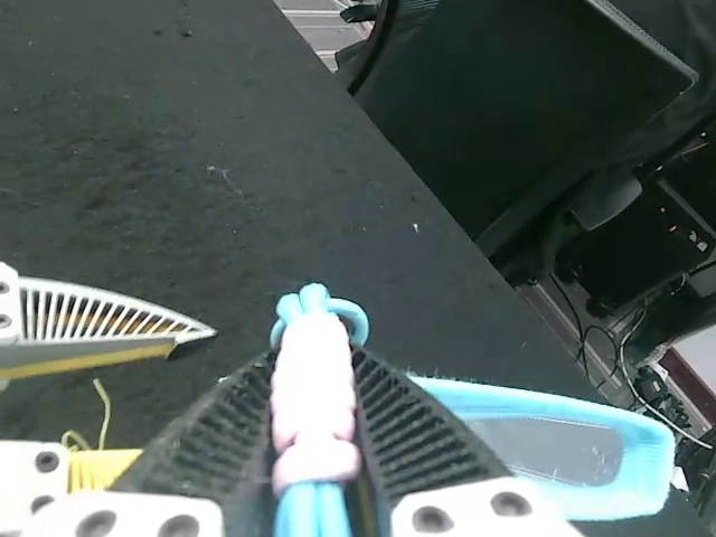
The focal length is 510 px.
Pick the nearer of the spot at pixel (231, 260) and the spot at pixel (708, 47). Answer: the spot at pixel (231, 260)
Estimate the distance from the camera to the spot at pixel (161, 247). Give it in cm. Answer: 34.9 cm
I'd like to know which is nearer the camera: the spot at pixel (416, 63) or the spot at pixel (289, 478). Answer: the spot at pixel (289, 478)
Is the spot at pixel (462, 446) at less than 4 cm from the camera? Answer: no
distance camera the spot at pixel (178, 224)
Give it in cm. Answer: 36.4 cm
